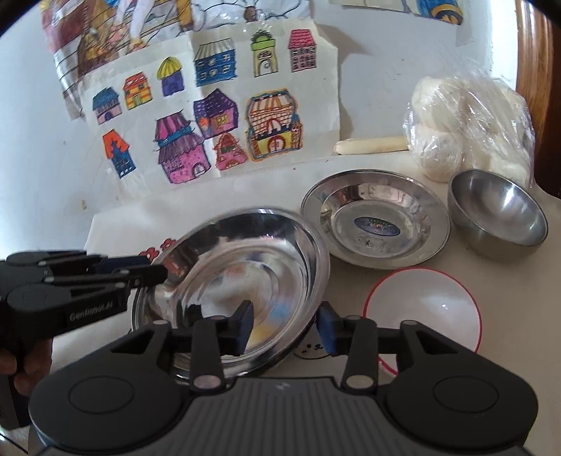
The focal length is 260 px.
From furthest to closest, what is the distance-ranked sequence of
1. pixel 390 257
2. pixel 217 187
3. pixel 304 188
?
pixel 217 187, pixel 304 188, pixel 390 257

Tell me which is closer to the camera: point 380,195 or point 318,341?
point 318,341

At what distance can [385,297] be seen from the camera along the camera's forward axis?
6.83 inches

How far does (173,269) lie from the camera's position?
0.662ft

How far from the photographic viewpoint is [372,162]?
35.1 centimetres

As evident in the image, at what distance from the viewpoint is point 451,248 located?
0.754ft

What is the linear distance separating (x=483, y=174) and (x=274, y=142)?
0.950 feet

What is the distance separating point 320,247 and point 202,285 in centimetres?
10.0

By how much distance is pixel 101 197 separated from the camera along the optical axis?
1.200 feet

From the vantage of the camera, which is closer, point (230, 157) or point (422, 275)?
point (422, 275)

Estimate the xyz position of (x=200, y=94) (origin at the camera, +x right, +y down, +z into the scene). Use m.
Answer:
(-0.112, -0.200, 0.295)

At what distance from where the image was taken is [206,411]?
0.04 meters

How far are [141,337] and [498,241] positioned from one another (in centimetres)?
25.2

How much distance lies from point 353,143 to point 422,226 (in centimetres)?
17.7

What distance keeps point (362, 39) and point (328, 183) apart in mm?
227

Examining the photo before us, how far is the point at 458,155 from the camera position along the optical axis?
27.3 centimetres

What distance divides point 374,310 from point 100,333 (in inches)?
10.46

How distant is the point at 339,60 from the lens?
29.3cm

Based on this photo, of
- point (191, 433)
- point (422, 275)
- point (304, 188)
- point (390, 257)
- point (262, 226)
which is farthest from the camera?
point (304, 188)

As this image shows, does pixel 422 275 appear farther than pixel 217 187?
No

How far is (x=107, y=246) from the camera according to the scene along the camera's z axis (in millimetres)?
314

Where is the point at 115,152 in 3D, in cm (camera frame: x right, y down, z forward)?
(-26.0, -14.1, 32.2)

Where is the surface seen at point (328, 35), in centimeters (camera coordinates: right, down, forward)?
(6.0, -28.2, 26.5)
